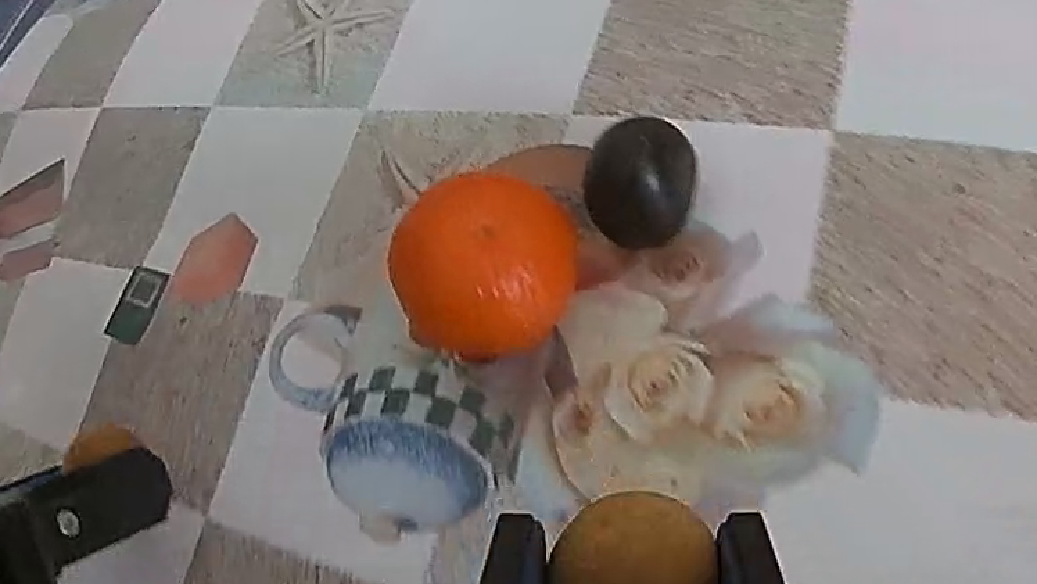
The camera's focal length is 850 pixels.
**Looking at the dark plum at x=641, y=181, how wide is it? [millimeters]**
24

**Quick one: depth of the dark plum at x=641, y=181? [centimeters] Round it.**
17

